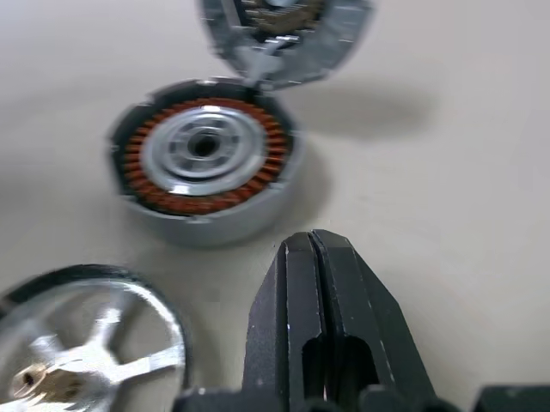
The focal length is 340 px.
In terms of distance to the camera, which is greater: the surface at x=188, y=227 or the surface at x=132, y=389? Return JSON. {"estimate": "surface at x=188, y=227"}
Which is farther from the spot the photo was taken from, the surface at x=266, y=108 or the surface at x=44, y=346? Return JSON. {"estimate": "surface at x=266, y=108"}
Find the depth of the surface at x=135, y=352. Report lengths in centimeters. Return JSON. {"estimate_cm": 12.0}
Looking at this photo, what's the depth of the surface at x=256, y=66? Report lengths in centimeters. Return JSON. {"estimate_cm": 16.7}
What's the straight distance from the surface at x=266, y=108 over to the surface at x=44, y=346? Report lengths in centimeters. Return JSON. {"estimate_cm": 13.8}
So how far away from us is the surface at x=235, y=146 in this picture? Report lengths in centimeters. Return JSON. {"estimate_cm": 15.6}
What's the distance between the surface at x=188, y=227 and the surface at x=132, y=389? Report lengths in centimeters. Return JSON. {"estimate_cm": 6.0}
